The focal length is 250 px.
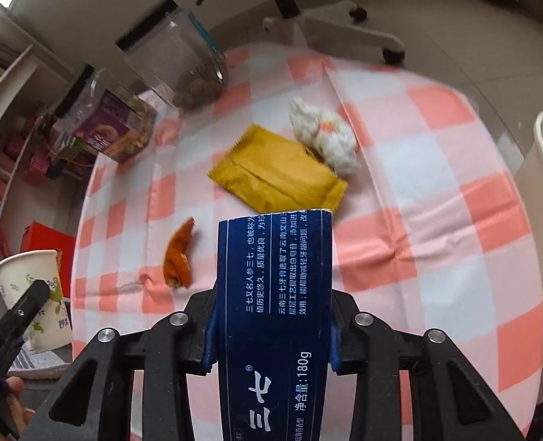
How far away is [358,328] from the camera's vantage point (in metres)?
0.075

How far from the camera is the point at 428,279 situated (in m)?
0.145

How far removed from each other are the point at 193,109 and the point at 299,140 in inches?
7.64

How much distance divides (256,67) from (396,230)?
0.928ft

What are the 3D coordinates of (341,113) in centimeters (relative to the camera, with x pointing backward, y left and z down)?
(-21.2, -6.6, -10.0)

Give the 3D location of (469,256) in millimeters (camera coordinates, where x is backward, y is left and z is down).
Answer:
(-135, -142, 27)

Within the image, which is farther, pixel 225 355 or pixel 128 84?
pixel 128 84

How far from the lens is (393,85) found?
0.201m

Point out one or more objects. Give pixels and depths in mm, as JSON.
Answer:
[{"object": "yellow wrapper", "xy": [277, 175], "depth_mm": 204}, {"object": "dark blue toothpaste box", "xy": [275, 331], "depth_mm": 82}, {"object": "crumpled white tissue", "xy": [323, 136], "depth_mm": 187}, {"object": "orange peel", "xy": [179, 259], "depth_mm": 221}]

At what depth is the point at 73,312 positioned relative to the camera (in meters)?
0.316

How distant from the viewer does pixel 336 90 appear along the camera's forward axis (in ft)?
0.723

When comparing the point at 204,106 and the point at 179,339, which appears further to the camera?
the point at 204,106

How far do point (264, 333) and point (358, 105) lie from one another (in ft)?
0.695

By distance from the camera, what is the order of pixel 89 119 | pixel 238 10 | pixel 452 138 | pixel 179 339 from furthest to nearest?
pixel 238 10 > pixel 89 119 > pixel 452 138 > pixel 179 339

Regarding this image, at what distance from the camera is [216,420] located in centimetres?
16.9

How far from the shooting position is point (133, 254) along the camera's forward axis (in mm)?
278

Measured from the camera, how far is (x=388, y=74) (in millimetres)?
211

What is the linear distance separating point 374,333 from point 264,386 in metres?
0.044
